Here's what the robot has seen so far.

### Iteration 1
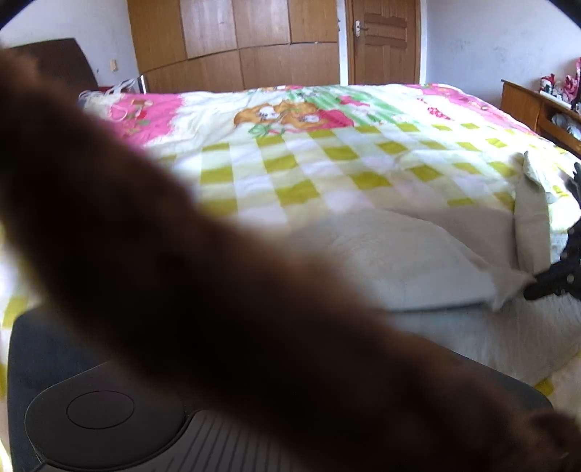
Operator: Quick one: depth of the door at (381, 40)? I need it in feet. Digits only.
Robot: 7.2
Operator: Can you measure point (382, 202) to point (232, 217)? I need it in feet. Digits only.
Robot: 0.6
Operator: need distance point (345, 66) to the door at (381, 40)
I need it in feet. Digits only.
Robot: 1.8
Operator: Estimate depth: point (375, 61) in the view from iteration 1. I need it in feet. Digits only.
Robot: 7.8
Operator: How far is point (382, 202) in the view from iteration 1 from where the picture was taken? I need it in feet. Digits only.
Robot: 1.1

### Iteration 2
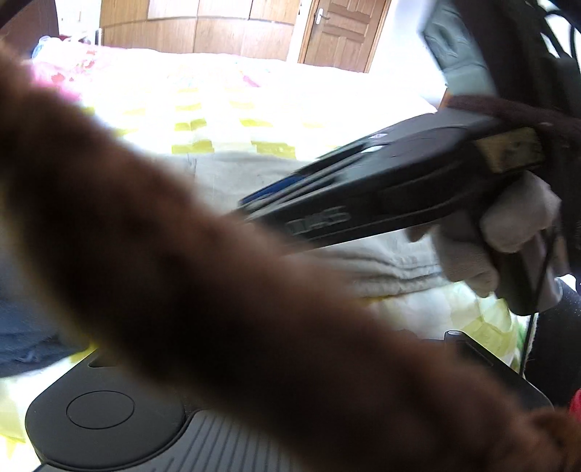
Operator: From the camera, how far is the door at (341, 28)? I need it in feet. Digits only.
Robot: 7.4
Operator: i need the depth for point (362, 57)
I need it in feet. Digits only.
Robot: 8.5
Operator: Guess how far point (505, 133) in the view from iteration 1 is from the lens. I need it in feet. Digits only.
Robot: 1.9
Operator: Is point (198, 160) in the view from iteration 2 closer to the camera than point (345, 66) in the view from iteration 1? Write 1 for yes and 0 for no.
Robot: 1
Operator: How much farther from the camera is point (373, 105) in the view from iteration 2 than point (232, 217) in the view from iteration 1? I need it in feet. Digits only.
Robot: 1.2
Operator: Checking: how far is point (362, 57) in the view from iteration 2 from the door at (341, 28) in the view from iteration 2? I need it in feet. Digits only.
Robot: 1.5
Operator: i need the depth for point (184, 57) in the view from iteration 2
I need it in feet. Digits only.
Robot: 2.8
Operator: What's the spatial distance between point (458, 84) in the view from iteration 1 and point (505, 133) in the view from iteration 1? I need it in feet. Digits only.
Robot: 7.3
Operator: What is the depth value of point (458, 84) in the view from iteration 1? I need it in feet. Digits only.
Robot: 6.6
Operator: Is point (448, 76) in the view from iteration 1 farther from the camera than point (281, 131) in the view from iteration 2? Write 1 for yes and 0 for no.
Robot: 1
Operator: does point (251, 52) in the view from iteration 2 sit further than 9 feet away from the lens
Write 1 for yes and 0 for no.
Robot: 0
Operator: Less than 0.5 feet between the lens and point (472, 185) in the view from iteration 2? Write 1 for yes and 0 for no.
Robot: 1
